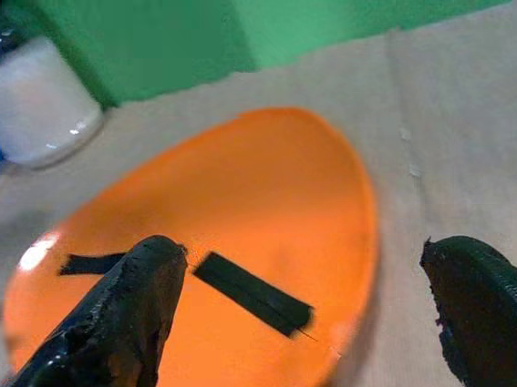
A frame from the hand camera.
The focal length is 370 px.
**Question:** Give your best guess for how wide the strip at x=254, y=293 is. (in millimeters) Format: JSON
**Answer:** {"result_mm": 17}

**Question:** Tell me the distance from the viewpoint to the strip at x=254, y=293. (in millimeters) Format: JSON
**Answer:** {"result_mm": 196}

